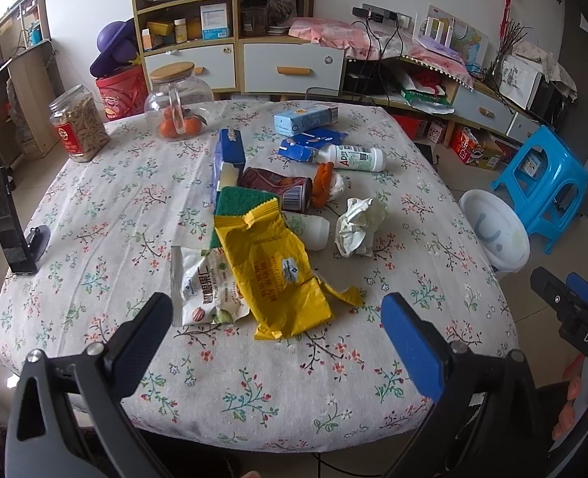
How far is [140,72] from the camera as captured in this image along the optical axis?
2.354 ft

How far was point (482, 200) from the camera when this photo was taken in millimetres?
412

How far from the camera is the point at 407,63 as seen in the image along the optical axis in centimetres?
84.6

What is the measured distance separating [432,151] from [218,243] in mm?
1193

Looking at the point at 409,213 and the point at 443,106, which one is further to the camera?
the point at 443,106

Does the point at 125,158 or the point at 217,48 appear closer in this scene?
the point at 125,158

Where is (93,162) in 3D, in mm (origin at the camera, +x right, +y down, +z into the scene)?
(-385, -143, 347)

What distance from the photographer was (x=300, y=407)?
178 millimetres

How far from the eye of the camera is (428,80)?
2.797 ft

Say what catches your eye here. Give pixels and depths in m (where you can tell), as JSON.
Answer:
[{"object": "flowered tablecloth", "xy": [122, 222], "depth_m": 0.274}, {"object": "blue carton", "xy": [305, 118], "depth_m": 0.385}, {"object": "dark can", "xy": [285, 187], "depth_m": 0.287}, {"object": "phone stand", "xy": [13, 222]}, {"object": "crumpled paper ball", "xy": [360, 225], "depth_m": 0.240}, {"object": "snack jar", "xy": [78, 122], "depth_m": 0.298}]

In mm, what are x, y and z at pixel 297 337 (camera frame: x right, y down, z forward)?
(4, 92, 218)

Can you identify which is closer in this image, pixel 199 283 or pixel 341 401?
pixel 341 401

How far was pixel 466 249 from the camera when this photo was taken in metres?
0.295

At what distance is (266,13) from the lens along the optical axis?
2.175ft

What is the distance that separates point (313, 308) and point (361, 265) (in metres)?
0.086

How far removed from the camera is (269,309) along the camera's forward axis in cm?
20.3

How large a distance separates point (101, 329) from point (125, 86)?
1.035 metres

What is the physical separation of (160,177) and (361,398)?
38.0 centimetres
